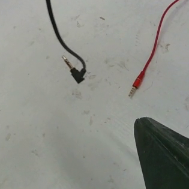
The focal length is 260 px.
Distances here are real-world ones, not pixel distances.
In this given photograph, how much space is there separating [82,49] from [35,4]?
190 mm

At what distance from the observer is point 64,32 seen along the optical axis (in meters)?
0.447

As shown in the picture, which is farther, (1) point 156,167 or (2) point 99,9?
(2) point 99,9

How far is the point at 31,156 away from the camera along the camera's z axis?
352 millimetres

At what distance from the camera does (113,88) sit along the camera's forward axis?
0.355 metres

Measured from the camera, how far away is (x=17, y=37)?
493mm

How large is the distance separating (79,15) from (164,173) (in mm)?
387

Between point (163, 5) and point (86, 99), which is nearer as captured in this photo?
point (86, 99)

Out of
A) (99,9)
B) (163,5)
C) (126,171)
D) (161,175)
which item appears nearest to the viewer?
(161,175)

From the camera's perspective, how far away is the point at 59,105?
37.5 cm

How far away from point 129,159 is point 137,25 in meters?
0.199

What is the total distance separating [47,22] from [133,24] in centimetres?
17.2

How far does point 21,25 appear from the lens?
0.507 meters

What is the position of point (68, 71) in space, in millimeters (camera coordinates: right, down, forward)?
(-42, -35, 400)

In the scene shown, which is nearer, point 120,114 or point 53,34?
point 120,114

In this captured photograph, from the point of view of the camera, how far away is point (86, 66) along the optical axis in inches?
15.41

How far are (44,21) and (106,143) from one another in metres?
0.280

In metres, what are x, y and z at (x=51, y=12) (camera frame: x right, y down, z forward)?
(-0.079, -0.150, 0.470)

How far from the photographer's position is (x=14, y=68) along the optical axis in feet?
1.485

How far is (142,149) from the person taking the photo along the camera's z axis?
0.139 m

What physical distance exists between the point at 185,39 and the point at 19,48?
0.288m

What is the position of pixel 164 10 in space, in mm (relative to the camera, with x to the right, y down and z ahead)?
(101, -122, 387)

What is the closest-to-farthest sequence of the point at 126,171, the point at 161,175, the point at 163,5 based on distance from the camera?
the point at 161,175, the point at 126,171, the point at 163,5
